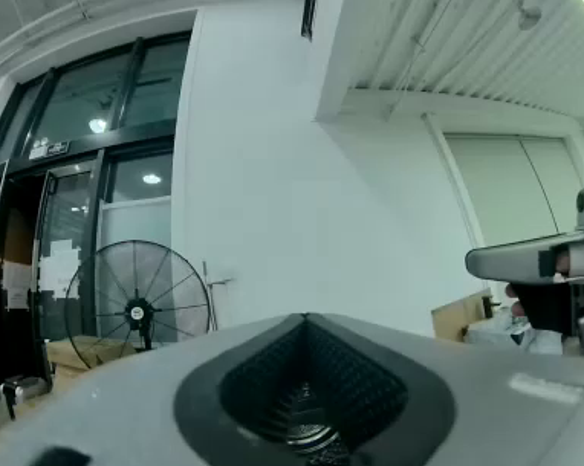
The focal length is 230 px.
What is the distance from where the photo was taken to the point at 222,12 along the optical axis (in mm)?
2041

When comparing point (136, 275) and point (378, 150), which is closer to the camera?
point (136, 275)

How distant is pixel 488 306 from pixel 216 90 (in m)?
2.850

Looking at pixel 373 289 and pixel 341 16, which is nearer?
pixel 341 16

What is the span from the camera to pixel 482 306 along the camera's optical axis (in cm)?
148.9

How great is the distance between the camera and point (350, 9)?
0.856 metres

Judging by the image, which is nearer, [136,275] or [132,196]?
[136,275]

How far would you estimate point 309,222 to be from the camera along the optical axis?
1574 mm

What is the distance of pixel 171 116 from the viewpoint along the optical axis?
206.2cm

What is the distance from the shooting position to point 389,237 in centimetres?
159.8

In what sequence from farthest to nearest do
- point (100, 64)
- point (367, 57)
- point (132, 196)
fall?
point (100, 64), point (132, 196), point (367, 57)

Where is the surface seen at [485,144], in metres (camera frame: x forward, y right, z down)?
(2.126, 2.313, -0.996)

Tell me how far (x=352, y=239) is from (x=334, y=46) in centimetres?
124.8

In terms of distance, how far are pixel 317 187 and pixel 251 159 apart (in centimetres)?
53.0

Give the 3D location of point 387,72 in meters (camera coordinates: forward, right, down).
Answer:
(1.580, 0.812, -1.340)

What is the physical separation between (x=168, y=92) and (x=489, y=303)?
3.666 metres

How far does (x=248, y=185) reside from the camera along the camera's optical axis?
5.229 feet

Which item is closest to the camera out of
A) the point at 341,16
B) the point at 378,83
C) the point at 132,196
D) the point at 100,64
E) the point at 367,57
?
the point at 341,16

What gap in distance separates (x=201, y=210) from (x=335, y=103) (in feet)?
4.204

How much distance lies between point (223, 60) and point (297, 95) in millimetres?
869

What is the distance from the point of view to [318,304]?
1.466m

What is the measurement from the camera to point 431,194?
171.1 centimetres

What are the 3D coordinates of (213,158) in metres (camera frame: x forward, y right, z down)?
(1.619, -0.594, -0.552)
